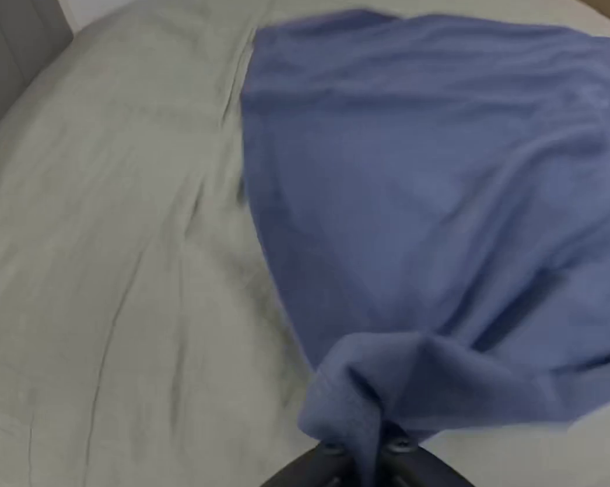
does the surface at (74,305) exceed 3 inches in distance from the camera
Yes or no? Yes.
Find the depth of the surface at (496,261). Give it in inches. 5.5 inches.
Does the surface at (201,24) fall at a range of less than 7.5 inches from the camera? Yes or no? No.
